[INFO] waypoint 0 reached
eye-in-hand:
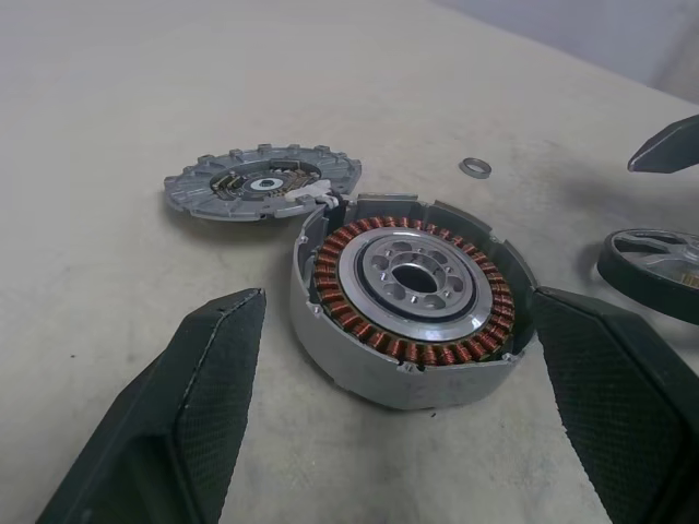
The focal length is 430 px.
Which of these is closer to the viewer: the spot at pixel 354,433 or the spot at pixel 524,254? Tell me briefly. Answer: Going with the spot at pixel 354,433.
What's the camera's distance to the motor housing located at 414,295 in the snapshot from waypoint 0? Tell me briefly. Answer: Roughly 130 mm.
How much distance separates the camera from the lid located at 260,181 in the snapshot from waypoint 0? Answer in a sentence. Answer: It's about 175 mm away.
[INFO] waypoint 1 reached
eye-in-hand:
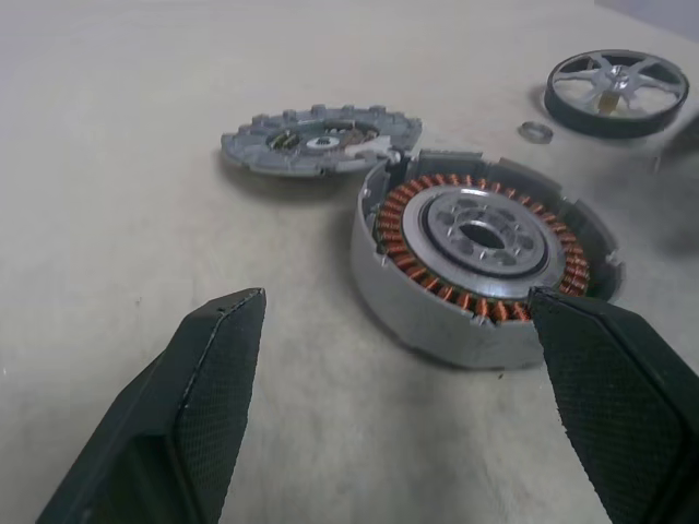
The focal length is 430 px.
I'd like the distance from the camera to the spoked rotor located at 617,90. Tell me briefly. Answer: Roughly 240 mm.
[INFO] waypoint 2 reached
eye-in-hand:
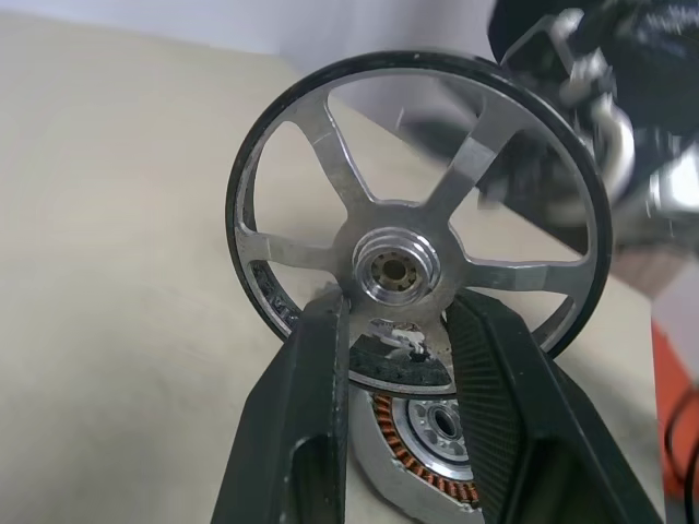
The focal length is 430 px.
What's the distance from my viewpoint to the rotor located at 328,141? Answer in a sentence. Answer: Its depth is about 88 mm.
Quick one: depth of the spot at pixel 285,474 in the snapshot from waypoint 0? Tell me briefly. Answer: About 103 mm from the camera.
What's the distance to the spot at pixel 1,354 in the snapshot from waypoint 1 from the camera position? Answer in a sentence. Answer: It's about 107 mm away.
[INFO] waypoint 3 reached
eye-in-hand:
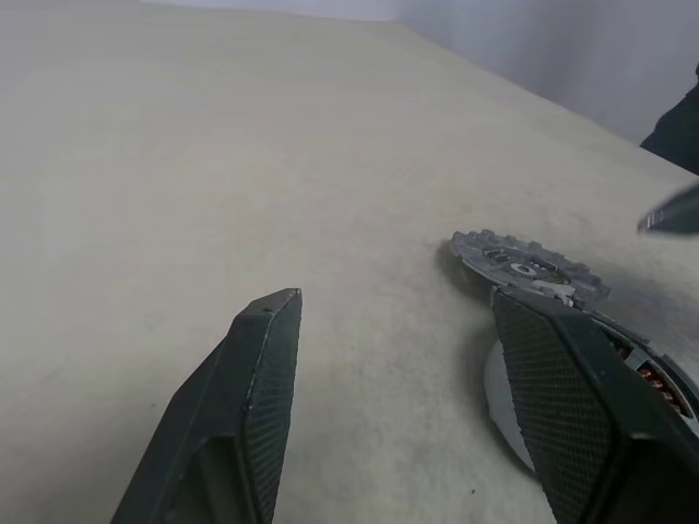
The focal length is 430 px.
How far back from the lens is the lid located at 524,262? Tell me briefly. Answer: Close to 222 mm.
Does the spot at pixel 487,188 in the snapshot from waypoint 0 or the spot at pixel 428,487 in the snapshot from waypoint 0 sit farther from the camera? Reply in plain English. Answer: The spot at pixel 487,188 in the snapshot from waypoint 0, I'd say.
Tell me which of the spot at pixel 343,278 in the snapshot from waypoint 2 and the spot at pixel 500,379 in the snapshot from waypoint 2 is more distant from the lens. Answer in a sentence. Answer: The spot at pixel 343,278 in the snapshot from waypoint 2 is the farther one.
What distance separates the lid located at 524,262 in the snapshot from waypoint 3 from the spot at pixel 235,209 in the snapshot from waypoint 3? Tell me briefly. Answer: Around 153 mm, point to point.
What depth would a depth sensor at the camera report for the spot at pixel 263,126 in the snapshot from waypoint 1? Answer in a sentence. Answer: It's about 182 mm away.
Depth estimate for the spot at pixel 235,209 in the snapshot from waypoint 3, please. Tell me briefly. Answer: 225 mm or so.
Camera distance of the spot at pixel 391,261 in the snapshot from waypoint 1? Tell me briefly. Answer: Around 119 mm.
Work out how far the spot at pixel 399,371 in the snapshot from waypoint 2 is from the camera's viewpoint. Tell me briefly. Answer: 112 mm.
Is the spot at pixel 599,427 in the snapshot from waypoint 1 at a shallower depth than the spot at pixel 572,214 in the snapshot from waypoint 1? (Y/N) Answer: Y
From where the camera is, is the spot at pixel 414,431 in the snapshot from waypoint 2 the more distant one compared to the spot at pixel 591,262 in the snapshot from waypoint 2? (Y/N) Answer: Y
